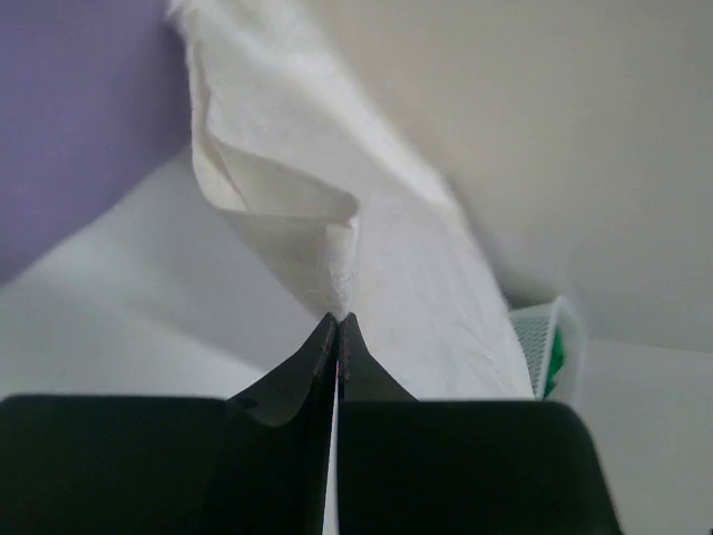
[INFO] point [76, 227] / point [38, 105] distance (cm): 8
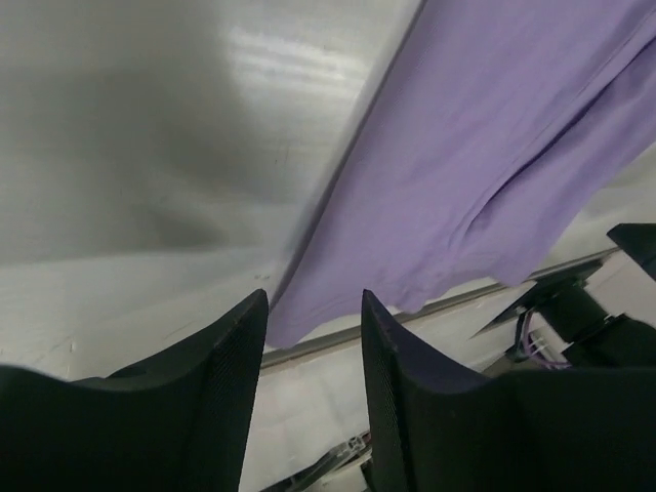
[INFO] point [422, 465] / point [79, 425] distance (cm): 5
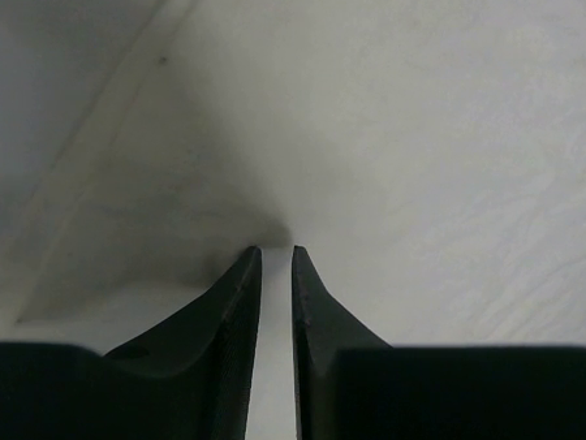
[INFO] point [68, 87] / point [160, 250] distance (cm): 5
